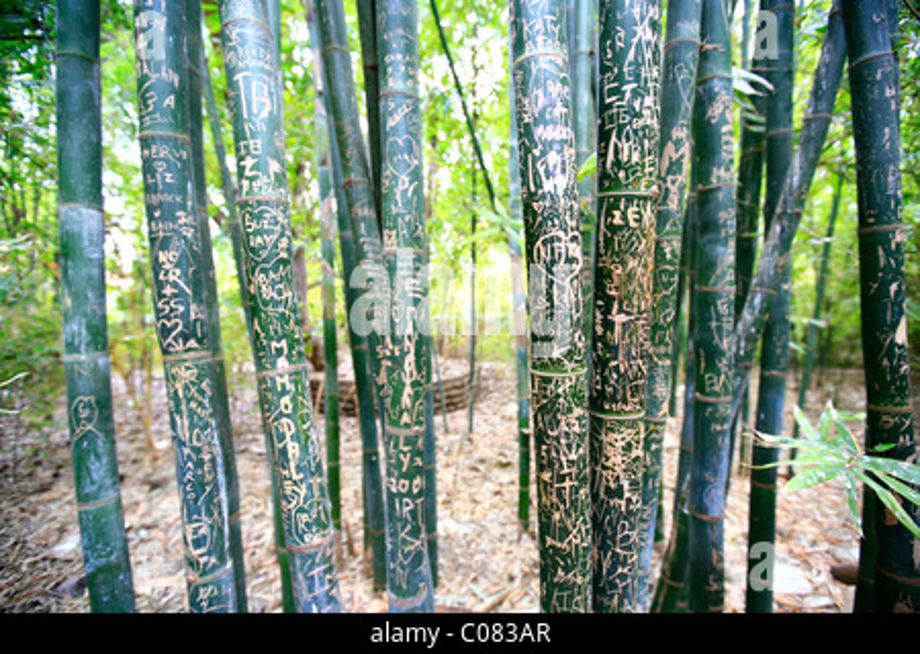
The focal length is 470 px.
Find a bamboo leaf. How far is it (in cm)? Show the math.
Pixel: (814, 477)
Edge pixels: (784, 487), (843, 469)
Apparent size = sqrt((843 - 784)^2 + (487 - 469)^2) = 62 px
Physical size: about 11.0 cm
Depth = focal length * physical size / apparent size = 470 * 11.0 / 62 = 83.4 cm
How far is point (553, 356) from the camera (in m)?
0.875
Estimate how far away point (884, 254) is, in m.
1.101
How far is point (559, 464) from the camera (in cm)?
89.2
